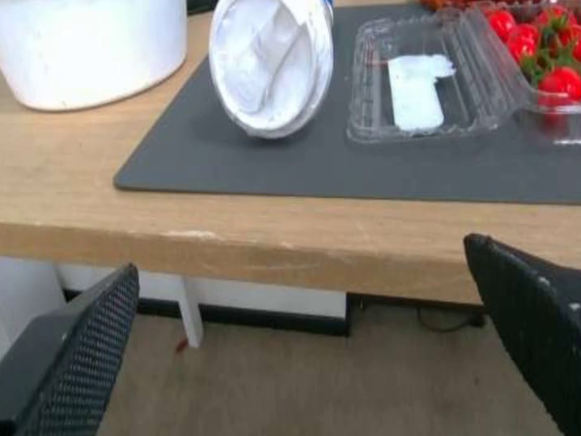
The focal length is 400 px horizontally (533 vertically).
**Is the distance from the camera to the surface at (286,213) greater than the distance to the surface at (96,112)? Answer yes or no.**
no

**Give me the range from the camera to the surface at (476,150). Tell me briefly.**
I'd estimate 26.8 cm.

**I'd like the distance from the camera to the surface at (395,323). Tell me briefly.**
The surface at (395,323) sits about 118.3 cm away.

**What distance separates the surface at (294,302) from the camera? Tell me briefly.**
It's about 114.4 cm away.

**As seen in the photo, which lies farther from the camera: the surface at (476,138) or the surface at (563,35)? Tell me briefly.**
The surface at (563,35) lies farther out.

